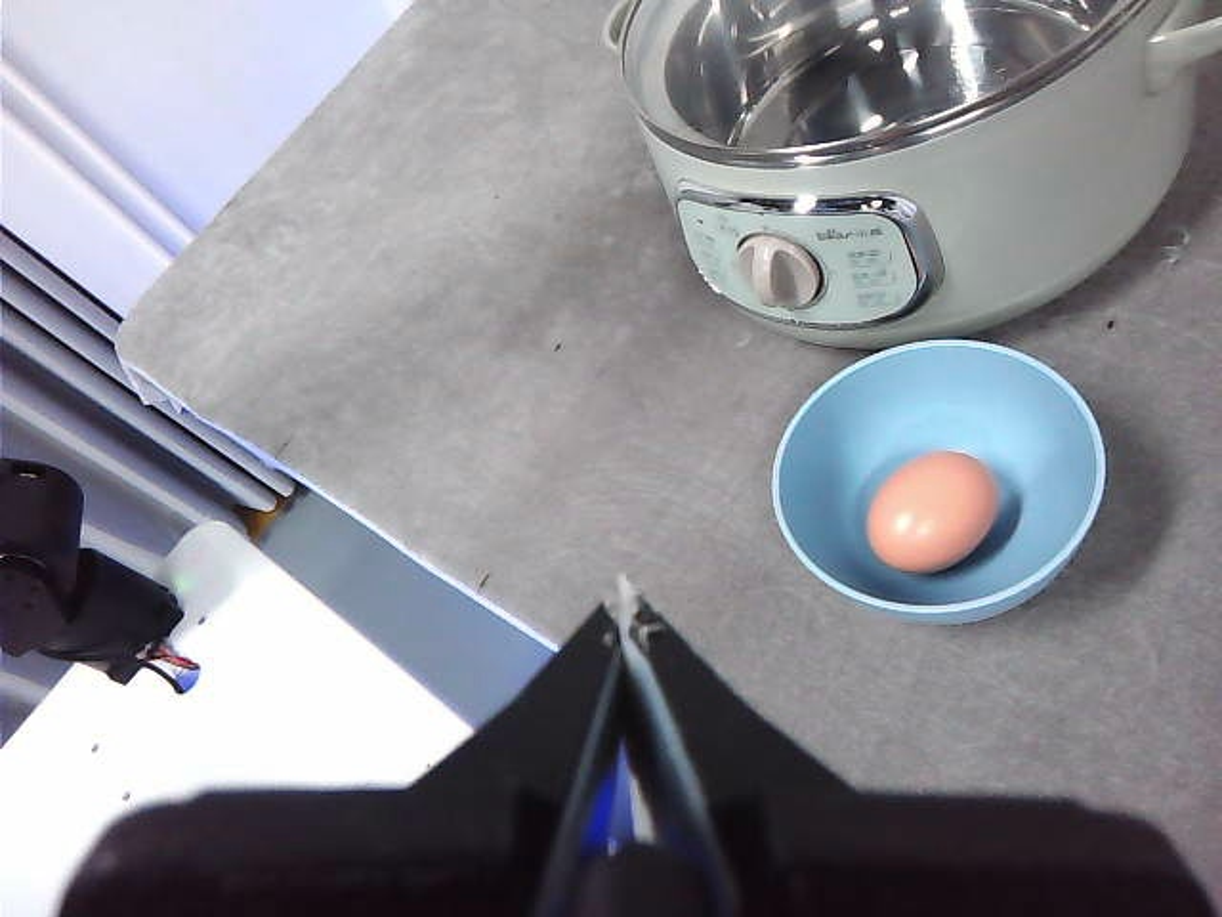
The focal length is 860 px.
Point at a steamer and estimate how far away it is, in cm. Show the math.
Location: (1070, 251)
Edges: (657, 175), (1175, 175)
Span in the image = 1175 - 657 = 518 px
True span ≈ 22.4 cm
Depth = focal length * true span / span in the image = 860 * 22.4 / 518 = 37.2 cm
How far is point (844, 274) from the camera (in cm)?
36.2
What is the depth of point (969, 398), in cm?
36.8
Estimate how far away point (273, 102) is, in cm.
140.7
